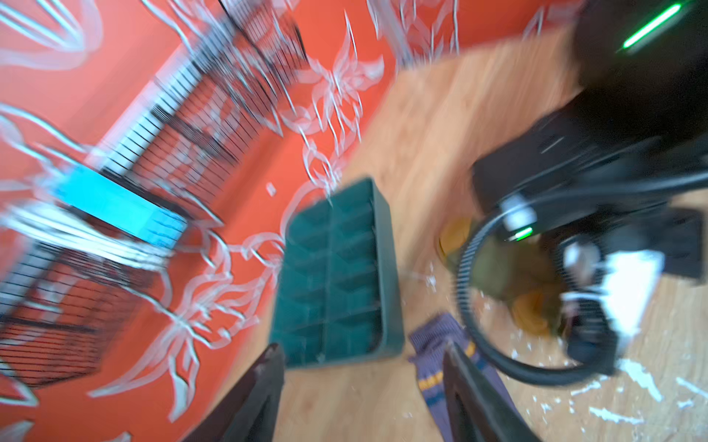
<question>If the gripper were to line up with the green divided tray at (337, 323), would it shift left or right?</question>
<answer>Left</answer>
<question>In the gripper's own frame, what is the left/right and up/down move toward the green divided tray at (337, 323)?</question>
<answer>3.2 cm to the left / 25.3 cm down</answer>
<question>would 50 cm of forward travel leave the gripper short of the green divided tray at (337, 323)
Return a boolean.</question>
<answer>False</answer>
